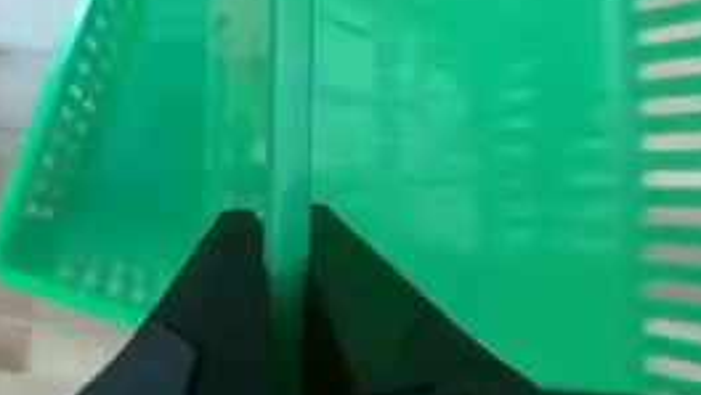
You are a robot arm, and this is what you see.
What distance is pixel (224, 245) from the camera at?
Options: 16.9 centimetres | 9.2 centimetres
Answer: 9.2 centimetres
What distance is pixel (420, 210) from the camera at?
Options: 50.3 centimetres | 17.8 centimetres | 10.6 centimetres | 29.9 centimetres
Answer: 17.8 centimetres
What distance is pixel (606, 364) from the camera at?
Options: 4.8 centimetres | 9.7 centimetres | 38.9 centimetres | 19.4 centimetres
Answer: 19.4 centimetres
